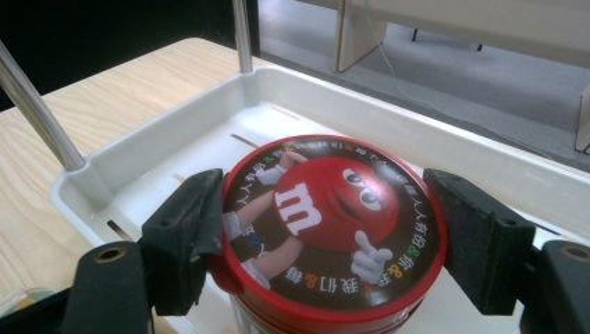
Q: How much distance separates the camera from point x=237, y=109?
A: 29.6 centimeters
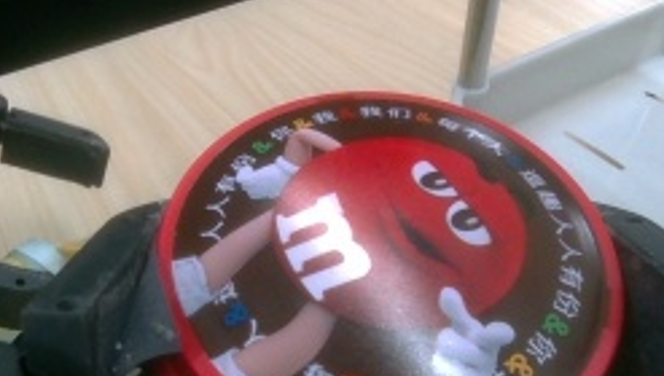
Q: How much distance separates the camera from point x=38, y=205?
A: 31.5 centimeters
